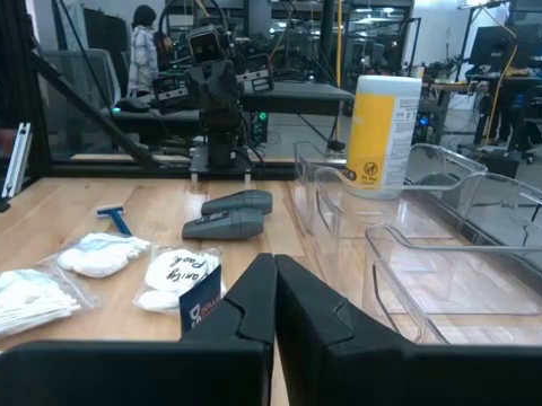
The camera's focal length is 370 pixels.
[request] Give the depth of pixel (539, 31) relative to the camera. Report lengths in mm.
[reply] ~4477 millimeters
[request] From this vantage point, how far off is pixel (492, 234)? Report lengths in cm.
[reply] ~52.8 centimeters
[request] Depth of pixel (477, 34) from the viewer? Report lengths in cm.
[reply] ~456.0 centimeters
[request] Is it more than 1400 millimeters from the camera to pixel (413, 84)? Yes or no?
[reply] no
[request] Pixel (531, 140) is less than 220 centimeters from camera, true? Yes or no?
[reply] no
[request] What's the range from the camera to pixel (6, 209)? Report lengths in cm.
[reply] ~54.5 centimeters
